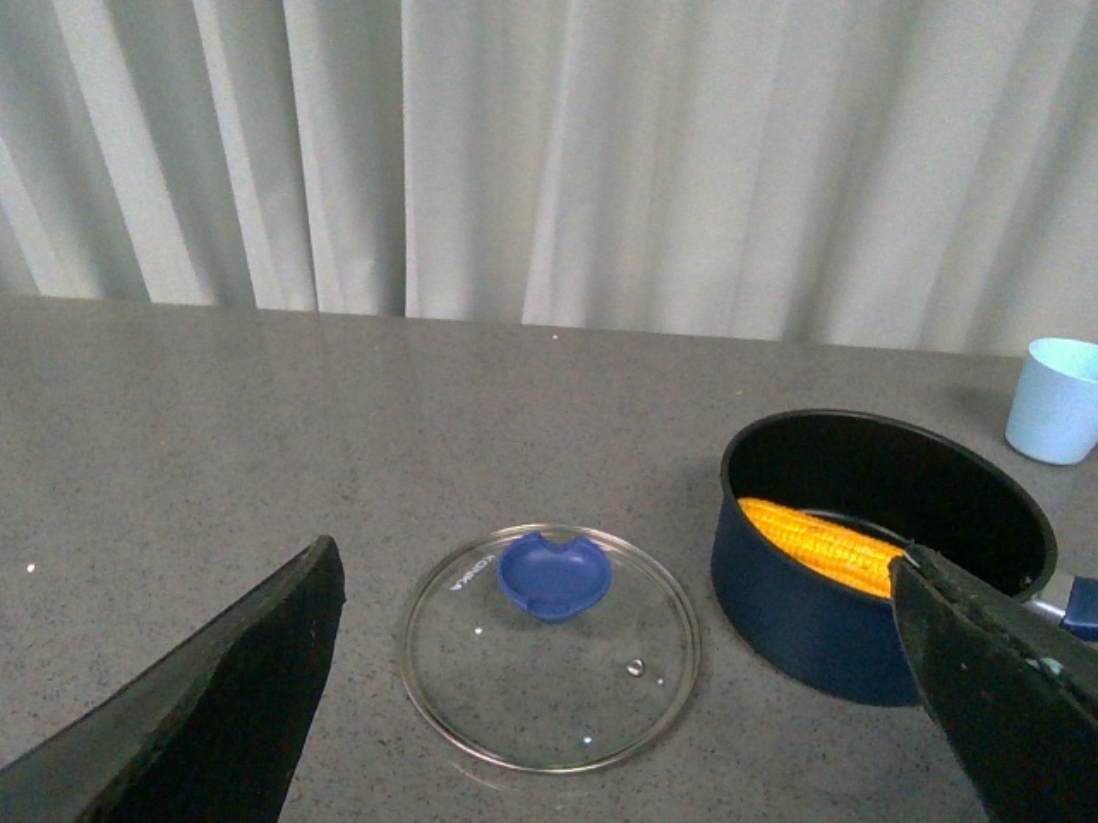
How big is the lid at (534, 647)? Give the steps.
Physical size ≈ 16.5 cm
Edge pixels: (403, 639), (699, 657)
Size in pixels = √((699 - 403)² + (657 - 639)²) = 297 px
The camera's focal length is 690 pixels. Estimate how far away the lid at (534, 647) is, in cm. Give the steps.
Distance from the camera = focal length · physical size / size in pixels = 690 · 16.5 / 297 = 38.3 cm
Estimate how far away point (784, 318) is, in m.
0.730
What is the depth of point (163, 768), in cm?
6.2
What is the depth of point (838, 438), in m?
0.451
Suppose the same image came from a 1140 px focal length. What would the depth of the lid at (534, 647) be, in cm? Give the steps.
Distance from the camera = focal length · physical size / size in pixels = 1140 · 16.5 / 297 = 63.3 cm
